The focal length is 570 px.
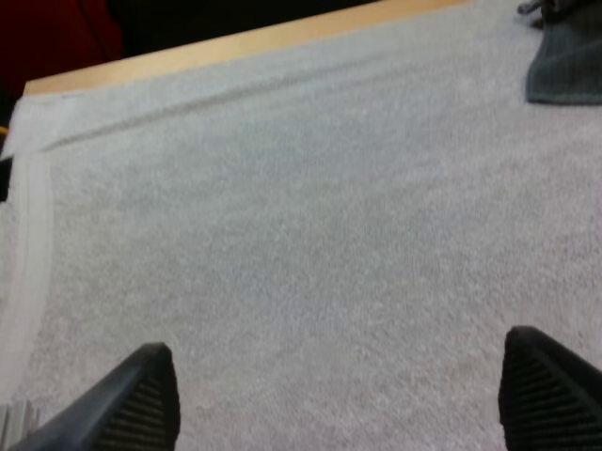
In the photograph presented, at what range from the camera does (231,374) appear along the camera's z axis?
0.362 meters

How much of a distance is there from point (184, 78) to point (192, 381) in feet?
1.171

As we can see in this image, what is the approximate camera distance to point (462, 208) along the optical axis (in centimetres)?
43.2

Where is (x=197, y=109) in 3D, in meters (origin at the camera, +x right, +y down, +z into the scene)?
(-0.114, -0.124, 0.563)

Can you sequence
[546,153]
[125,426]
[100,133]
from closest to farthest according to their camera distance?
[125,426] < [546,153] < [100,133]

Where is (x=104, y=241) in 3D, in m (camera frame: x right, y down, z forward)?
(-0.165, 0.005, 0.457)

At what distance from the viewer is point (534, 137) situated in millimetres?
473

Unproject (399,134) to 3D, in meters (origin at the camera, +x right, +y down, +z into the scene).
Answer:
(0.075, -0.088, 0.499)

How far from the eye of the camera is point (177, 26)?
107.6 centimetres

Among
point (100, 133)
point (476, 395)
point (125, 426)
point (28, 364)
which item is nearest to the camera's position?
point (125, 426)

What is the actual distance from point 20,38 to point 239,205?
34.27 inches

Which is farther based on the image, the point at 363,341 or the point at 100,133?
the point at 100,133

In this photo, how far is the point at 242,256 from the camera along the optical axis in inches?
16.86

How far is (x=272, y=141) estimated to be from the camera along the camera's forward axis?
51.6 centimetres

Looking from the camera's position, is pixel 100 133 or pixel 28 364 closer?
pixel 28 364

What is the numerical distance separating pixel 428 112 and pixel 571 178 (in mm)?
138

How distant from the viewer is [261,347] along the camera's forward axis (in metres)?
0.372

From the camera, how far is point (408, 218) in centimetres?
43.1

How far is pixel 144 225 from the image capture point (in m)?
0.464

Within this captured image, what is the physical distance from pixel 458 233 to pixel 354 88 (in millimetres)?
208

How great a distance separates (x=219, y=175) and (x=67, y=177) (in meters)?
0.141

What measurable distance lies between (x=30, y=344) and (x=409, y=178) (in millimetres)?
304
